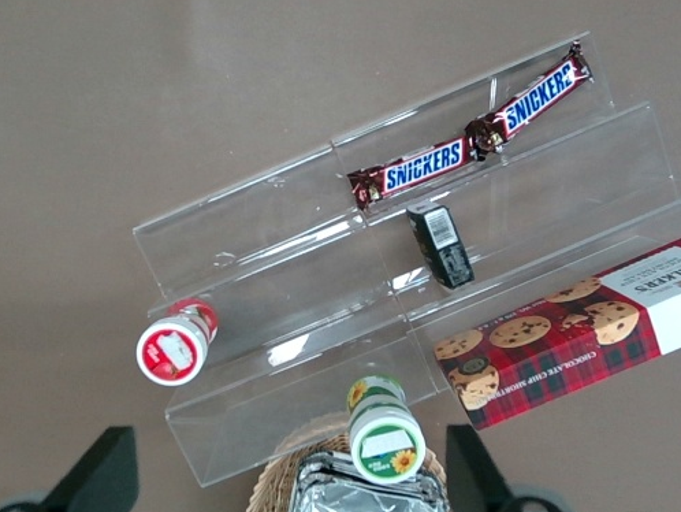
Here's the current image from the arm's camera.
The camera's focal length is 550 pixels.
[INFO] the spot at pixel 71,253 distance to camera: 58 centimeters.
[INFO] the spot at pixel 183,474 depth (from camera): 62 centimeters.
[INFO] closer to viewer the spot at pixel 546,375 vs the spot at pixel 345,190: The spot at pixel 546,375.
[INFO] the spot at pixel 510,18 camera depth: 56 centimeters.
